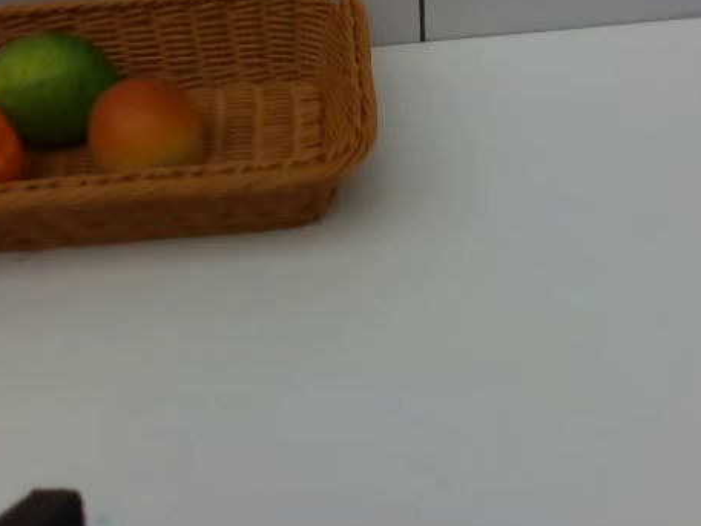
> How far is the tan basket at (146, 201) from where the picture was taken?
47 cm
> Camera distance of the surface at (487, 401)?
43 cm
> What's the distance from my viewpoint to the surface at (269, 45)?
58 cm
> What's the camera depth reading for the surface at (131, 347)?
48 cm
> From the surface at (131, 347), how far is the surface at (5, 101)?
16 cm
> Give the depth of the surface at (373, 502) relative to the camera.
40 cm
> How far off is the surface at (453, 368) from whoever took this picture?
44 cm
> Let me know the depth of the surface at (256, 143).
56 cm
